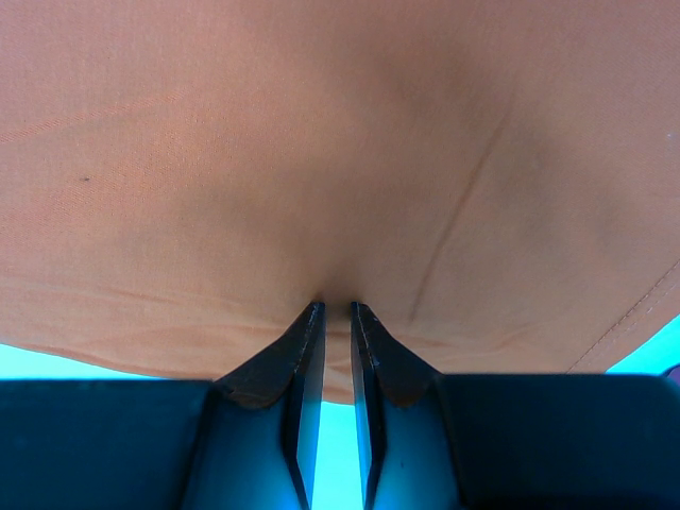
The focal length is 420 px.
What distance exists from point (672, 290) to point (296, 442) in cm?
15.7

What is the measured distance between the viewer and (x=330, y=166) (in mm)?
116

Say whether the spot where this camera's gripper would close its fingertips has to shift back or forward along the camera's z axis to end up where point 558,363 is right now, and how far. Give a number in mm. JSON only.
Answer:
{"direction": "forward", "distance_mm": 28}

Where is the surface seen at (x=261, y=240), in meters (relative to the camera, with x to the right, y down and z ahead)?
(-0.023, -0.004, 0.130)

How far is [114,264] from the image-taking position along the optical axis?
0.436ft

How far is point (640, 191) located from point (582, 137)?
0.030 m

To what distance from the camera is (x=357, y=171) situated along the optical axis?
0.386 feet

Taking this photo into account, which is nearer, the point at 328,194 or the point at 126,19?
the point at 126,19

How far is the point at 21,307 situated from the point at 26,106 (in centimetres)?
7.4

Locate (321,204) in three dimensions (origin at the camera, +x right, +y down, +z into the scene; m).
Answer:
(-0.004, -0.014, 0.123)

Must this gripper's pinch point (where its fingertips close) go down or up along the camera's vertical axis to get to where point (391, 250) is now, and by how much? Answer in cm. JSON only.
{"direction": "up", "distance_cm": 2.2}

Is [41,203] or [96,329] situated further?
[96,329]

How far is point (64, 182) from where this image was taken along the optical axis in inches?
4.52

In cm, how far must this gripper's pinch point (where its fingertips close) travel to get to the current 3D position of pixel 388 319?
2.0

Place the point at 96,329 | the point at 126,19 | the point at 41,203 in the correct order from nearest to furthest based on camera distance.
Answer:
1. the point at 126,19
2. the point at 41,203
3. the point at 96,329

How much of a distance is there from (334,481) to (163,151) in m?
0.203

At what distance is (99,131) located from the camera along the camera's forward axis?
0.350 ft

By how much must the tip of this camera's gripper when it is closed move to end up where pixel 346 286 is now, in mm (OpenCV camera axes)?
(4, -10, -5)

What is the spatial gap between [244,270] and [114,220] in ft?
0.136

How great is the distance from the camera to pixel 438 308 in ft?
0.503

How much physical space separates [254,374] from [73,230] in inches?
3.19

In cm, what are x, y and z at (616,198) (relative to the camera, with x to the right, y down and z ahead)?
(8.6, -1.7, 12.7)

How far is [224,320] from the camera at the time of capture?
15.1 cm

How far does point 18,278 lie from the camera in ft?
0.440

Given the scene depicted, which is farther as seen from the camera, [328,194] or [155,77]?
[328,194]

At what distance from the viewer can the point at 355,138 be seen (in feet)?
0.366

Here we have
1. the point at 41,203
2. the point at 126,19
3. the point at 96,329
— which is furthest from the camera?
the point at 96,329
